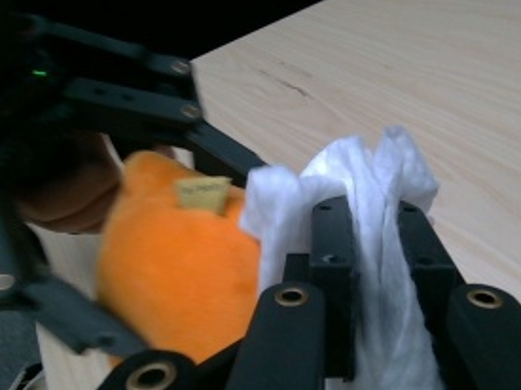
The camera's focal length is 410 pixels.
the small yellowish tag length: 1.4 centimeters.
